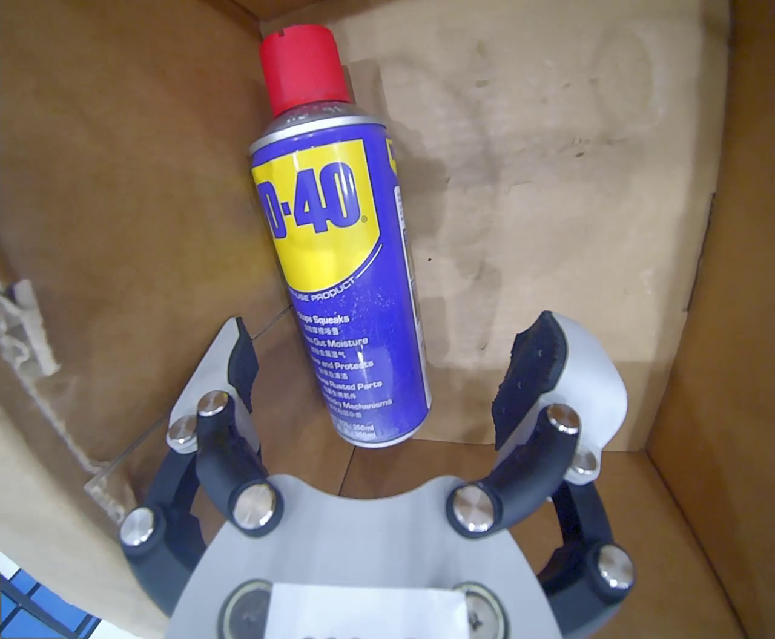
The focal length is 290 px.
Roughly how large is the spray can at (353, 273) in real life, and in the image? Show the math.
True span: about 19.3 cm
Endpoints: (286, 28), (399, 441)
Span in the image = sqrt((399 - 286)^2 + (441 - 28)^2) = 428 px
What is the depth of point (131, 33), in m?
0.080
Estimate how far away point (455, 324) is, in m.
0.188
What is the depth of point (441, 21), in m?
0.125
